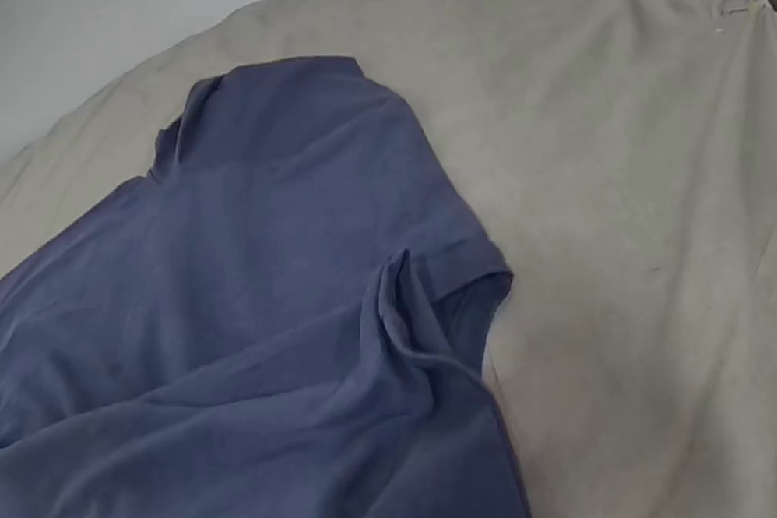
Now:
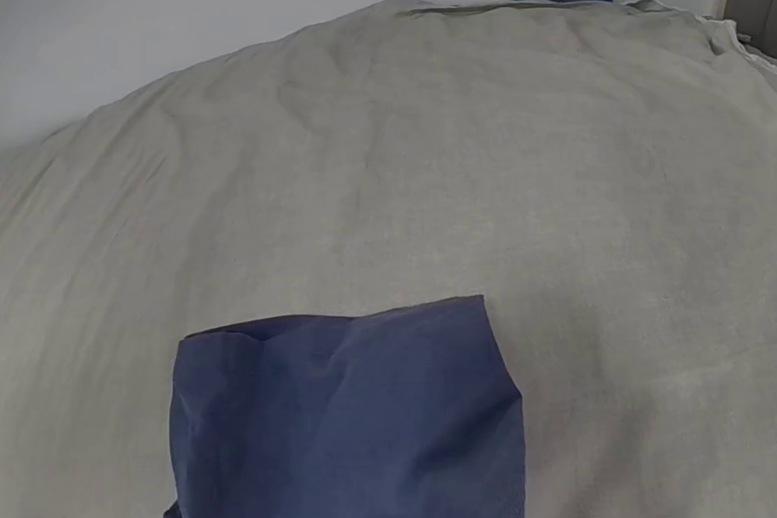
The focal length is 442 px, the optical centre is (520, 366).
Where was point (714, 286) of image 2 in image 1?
[529, 61]
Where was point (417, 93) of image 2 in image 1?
[322, 22]
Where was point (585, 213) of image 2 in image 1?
[433, 48]
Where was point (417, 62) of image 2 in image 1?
[325, 7]
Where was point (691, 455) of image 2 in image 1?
[500, 143]
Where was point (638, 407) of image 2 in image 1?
[457, 126]
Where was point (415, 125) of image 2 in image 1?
[317, 37]
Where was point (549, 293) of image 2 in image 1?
[399, 88]
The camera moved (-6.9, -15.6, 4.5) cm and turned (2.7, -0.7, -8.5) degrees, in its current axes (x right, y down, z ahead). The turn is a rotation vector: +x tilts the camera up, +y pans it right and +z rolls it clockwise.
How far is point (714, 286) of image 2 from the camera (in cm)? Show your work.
Match in image 1: (529, 61)
Lens distortion: too large to triangulate
Estimated depth ≈ 23.3 cm
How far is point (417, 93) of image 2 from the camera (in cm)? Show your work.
Match in image 1: (322, 22)
Lens distortion: too large to triangulate
Estimated depth ≈ 35.2 cm
